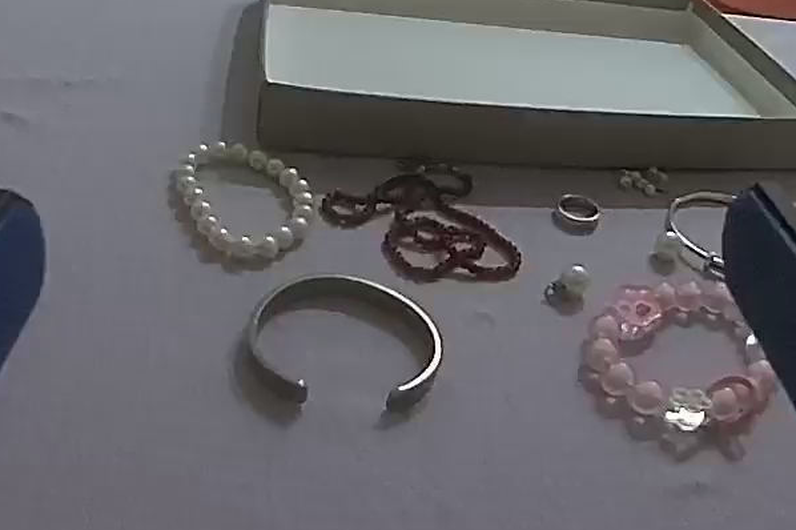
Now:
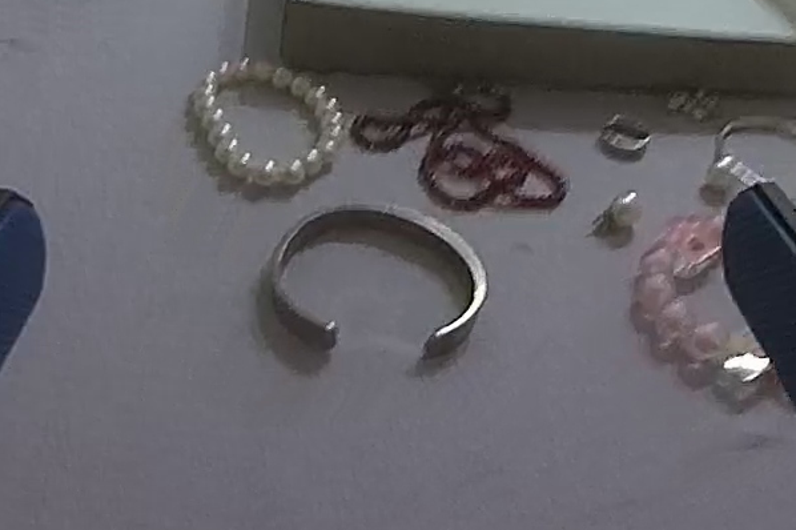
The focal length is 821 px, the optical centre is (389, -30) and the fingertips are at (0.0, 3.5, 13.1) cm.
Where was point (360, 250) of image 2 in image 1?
[330, 316]
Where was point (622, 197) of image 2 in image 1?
[573, 268]
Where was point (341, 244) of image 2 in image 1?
[312, 310]
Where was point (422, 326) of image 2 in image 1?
[385, 384]
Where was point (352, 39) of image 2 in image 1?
[323, 122]
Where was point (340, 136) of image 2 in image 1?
[310, 213]
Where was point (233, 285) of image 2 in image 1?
[214, 345]
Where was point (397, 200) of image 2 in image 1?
[364, 270]
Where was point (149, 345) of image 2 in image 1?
[140, 397]
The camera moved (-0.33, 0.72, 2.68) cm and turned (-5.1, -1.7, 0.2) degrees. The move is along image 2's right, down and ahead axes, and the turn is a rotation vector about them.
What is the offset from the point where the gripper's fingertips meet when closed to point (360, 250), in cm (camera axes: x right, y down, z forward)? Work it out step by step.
Match in image 1: (330, 316)
Lens distortion: too large to triangulate
Depth by eye ≈ 25.5 cm
Right of the camera ≈ -0.9 cm
Down from the camera ≈ 9.1 cm
From the fingertips = (right, down, depth) - fingertips = (-0.9, 9.1, 25.5) - (0.0, 3.5, 13.1) = (-0.9, 5.6, 12.4) cm
Would the fingertips close on that exact spot? no
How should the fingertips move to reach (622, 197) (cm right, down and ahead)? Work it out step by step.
Match in image 1: (573, 268)
Lens distortion: large, but it mostly cancels out here
With the camera's turn undone = (573, 268) rotated by (5.1, 1.7, -0.2) degrees = (594, 189)
Shift in x = 594 - 622 = -28 px
Pixels from centre = 594 - 389 = 205 px
Depth = (focal length * move right - pixels from centre * move ahead) / shift = (821 * (-0.33) - 205 * 2.68) / (-28) = (-270.93 - 549.4) / (-28) = -820.33 / (-28) = 29.3 cm
Right of the camera ≈ 8.8 cm
Down from the camera ≈ 8.6 cm
From the fingertips = (right, down, depth) - fingertips = (8.8, 8.6, 29.3) - (0.0, 3.5, 13.1) = (8.8, 5.1, 16.2) cm
Would the fingertips close on that exact spot? no
